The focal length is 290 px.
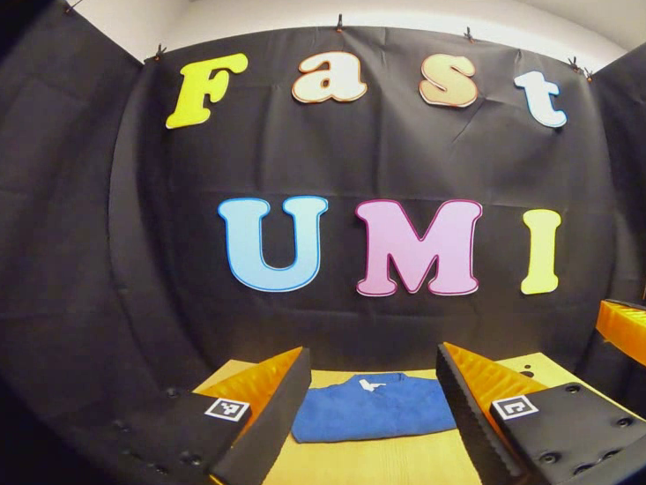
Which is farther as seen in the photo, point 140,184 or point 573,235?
point 140,184

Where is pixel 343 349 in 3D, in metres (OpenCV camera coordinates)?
(0.053, 0.392, 0.848)

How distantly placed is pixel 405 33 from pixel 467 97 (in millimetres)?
375

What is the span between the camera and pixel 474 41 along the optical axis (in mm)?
675

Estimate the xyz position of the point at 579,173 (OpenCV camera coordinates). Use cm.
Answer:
(87.0, -26.7, 64.1)

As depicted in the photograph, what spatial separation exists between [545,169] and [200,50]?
140.3 centimetres

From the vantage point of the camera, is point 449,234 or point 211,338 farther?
point 211,338

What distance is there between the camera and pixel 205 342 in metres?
0.925

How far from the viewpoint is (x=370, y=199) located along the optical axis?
787 mm

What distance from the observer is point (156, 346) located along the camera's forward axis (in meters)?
0.883

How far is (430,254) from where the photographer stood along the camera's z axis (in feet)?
2.490

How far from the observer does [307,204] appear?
2.675 feet

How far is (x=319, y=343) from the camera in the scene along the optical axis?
85.8cm

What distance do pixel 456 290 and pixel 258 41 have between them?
48.12 inches

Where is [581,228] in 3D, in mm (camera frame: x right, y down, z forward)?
(865, -41, 657)

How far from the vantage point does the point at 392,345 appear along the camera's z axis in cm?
81.6

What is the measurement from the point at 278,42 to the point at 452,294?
1160 mm

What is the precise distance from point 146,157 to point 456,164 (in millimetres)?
1085

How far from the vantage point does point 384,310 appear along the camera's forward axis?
31.48 inches

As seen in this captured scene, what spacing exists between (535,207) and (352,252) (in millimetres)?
604
